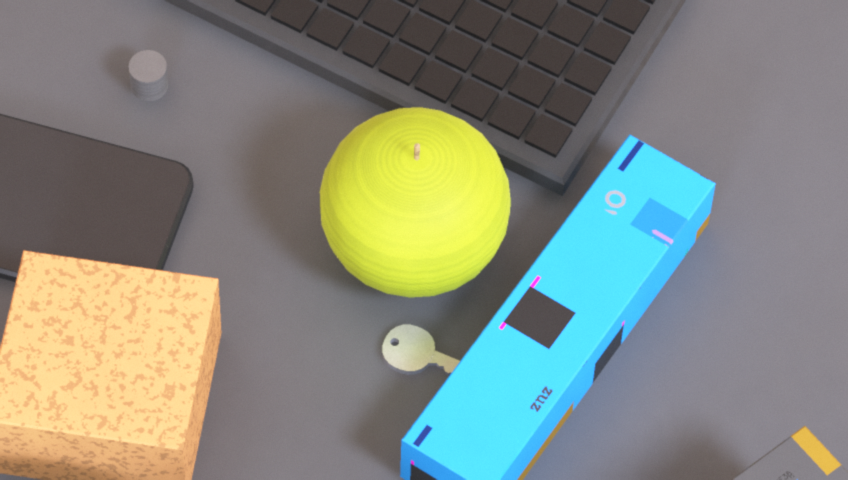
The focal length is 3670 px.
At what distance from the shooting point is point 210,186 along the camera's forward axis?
1661 millimetres

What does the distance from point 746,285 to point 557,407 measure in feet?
0.394

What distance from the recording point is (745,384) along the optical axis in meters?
1.617

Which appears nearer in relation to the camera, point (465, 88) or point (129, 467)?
point (129, 467)

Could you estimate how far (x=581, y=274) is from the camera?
1599 millimetres

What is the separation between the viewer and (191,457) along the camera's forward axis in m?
1.576

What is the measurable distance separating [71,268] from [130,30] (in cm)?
16.4

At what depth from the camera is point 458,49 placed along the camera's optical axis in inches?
66.11

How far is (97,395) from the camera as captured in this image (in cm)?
155.0

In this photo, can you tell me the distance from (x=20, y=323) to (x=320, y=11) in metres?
0.226

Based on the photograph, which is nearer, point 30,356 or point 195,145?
point 30,356

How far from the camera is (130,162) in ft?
5.435

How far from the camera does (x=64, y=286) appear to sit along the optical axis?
1576 mm

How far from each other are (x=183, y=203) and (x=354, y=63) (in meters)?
0.104

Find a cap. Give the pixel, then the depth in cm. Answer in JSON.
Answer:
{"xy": [148, 75], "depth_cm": 166.9}

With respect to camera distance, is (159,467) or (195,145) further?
(195,145)

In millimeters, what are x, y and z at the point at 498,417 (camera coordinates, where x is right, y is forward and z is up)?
(32, 1565, -76)

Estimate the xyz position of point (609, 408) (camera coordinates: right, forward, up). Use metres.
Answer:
(0.081, 1.610, -0.074)

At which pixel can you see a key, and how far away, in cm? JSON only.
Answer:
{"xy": [414, 351], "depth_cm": 161.8}
